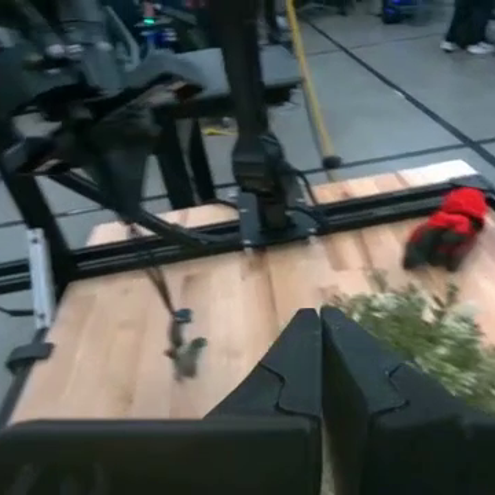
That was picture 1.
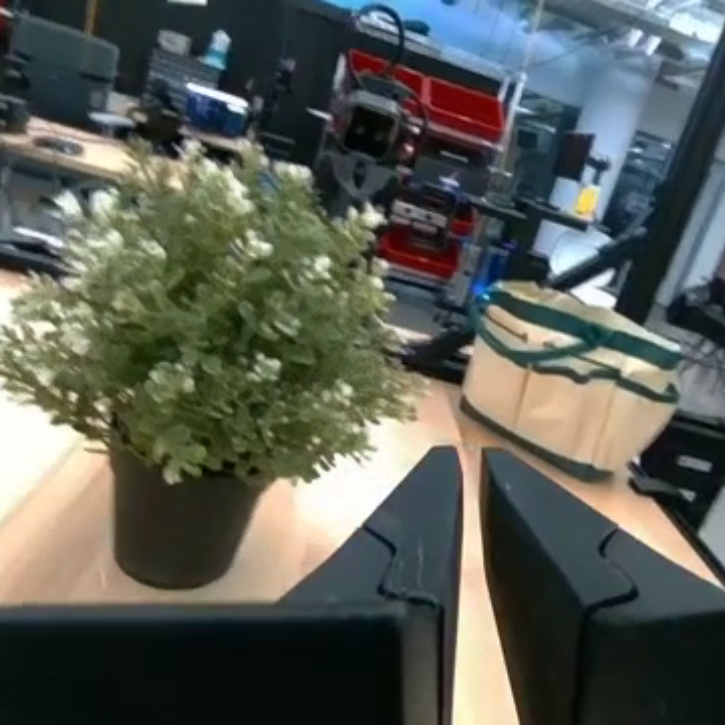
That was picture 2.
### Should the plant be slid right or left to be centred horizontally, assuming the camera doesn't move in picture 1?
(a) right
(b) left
b

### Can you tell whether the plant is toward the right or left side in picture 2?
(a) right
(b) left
b

